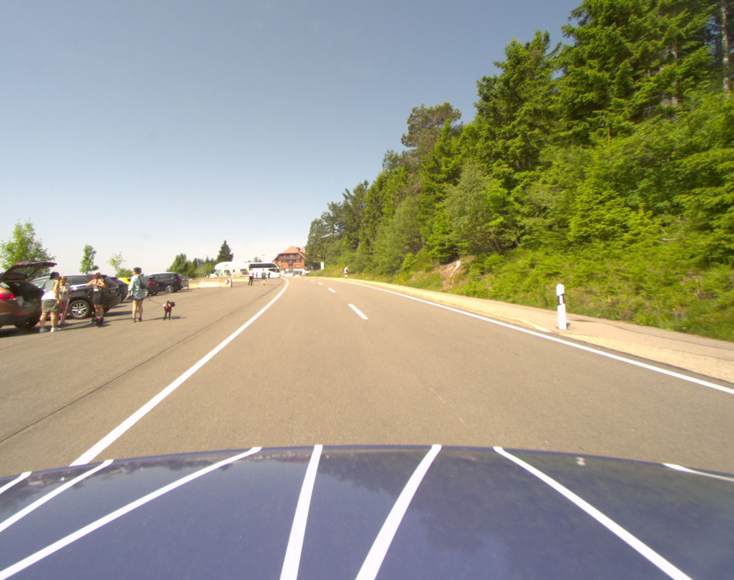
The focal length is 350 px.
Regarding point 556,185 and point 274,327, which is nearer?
point 274,327

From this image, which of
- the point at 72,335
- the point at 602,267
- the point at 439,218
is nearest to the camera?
the point at 72,335

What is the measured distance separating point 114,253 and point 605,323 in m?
37.7

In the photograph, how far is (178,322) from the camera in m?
10.8

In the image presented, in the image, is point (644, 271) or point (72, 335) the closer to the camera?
point (72, 335)

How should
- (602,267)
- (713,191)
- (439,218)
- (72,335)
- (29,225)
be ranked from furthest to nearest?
(439,218) → (29,225) → (602,267) → (713,191) → (72,335)

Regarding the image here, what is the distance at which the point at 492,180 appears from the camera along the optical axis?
2302 cm

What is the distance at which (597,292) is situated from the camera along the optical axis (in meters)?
12.4

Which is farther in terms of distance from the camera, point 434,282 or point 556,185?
point 434,282

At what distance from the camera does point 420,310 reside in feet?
44.4

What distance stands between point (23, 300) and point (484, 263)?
67.7ft

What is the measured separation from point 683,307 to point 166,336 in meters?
12.8

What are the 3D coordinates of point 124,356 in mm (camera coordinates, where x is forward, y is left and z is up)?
(6526, 4933, -1346)

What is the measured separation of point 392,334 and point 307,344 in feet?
7.25

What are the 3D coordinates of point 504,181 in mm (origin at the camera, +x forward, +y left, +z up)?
(19258, -6983, 5734)

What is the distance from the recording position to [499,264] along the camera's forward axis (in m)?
19.7

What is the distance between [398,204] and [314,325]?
31582 millimetres

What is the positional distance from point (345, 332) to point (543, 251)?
38.9 ft

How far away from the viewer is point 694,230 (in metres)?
11.4

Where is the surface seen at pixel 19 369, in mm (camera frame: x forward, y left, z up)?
(5700, 6436, -1479)

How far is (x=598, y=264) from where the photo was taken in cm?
1375

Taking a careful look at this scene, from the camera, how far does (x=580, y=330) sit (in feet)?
30.8

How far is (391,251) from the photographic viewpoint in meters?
34.9
